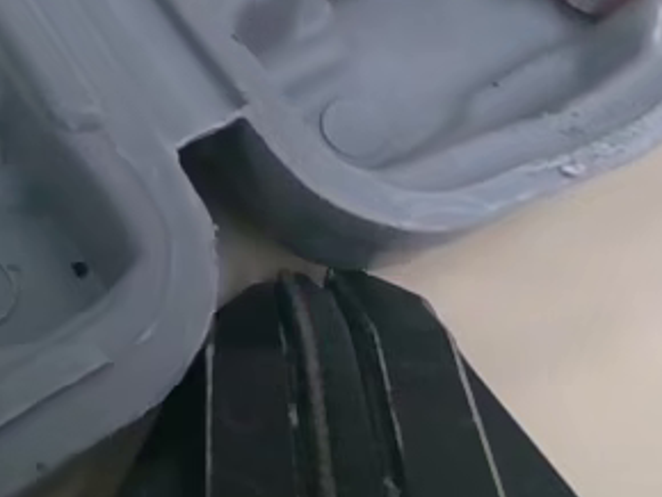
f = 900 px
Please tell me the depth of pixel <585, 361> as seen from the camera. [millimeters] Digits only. 105
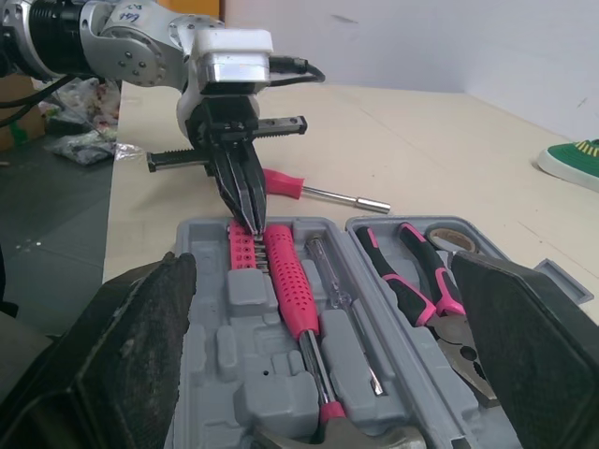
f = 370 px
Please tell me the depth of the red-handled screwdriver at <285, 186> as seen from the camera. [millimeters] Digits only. 355
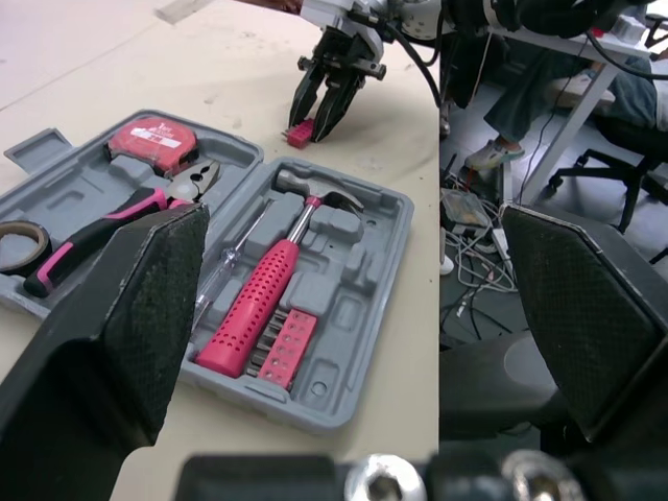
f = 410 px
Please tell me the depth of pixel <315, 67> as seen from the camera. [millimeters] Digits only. 404
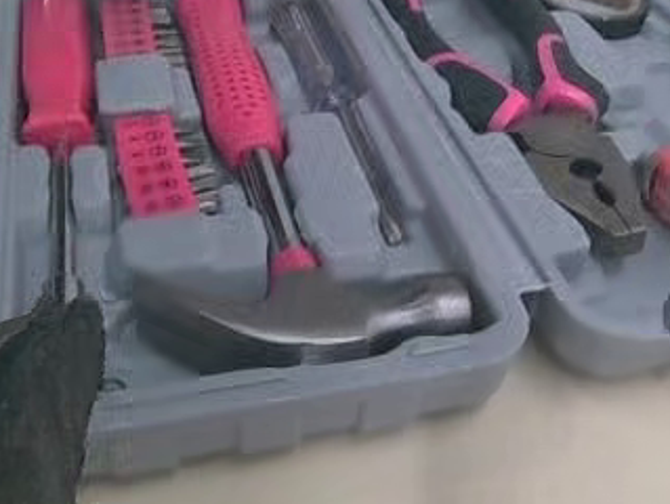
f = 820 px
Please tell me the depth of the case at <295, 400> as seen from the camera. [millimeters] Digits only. 161
